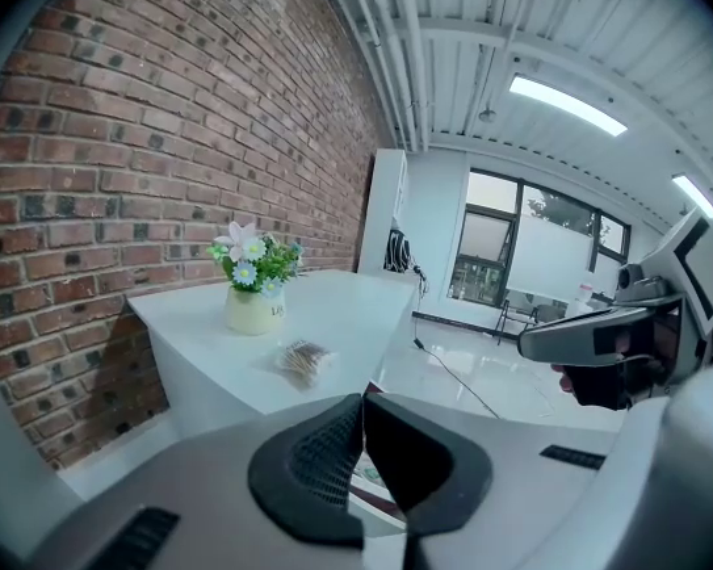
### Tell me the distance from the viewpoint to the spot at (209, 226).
Approximately 55 cm.

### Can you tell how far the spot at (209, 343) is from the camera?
Somewhere near 27 cm.

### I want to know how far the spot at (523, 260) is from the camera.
The camera is 256 cm from the spot at (523, 260).

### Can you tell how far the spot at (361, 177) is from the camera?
The spot at (361, 177) sits about 166 cm away.

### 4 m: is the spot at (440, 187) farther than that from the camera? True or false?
false

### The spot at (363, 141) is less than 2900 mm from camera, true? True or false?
true

